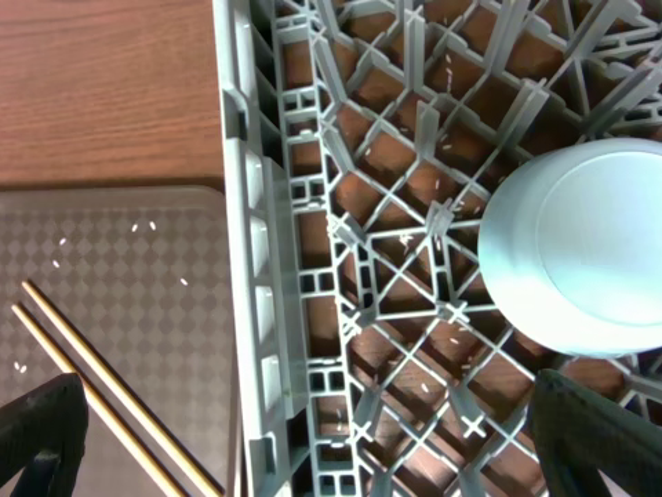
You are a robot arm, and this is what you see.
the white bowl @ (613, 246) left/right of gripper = right
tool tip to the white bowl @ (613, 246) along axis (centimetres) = 11.3
